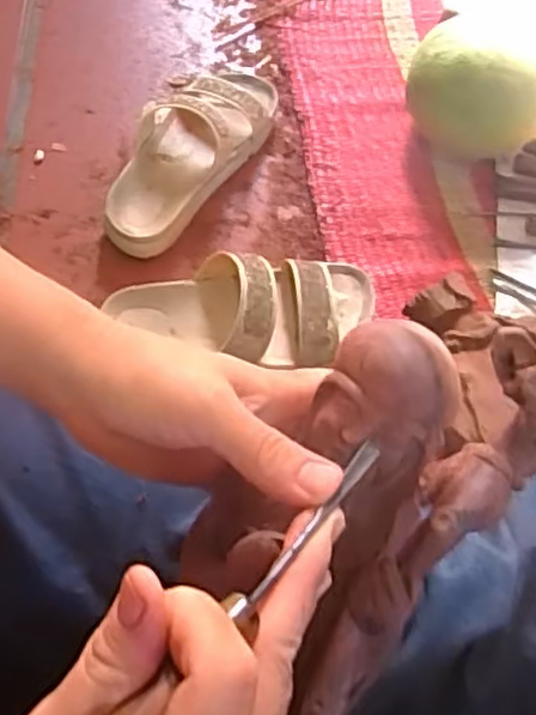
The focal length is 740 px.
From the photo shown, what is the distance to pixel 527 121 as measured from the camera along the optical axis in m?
0.649

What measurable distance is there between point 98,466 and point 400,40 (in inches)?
24.71

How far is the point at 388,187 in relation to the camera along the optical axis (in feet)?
2.332

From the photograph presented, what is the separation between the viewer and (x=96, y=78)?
0.735 m

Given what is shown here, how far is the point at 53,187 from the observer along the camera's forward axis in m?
0.671

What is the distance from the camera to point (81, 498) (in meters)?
0.388

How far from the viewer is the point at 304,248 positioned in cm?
67.4

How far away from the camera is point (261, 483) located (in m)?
0.289

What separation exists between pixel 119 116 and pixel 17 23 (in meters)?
0.182

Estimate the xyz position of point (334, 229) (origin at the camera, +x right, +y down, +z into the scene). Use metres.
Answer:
(0.061, -0.123, 0.685)

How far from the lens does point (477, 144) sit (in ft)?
2.282

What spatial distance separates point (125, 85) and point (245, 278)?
12.06 inches

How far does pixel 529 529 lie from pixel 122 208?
39.1 cm

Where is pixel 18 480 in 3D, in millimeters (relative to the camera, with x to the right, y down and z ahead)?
(-123, 55, 376)

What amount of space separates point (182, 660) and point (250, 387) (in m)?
0.114

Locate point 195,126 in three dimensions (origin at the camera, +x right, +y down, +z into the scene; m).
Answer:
(-0.069, -0.223, 0.678)

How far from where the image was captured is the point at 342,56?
30.55 inches

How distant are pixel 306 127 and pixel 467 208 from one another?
174mm
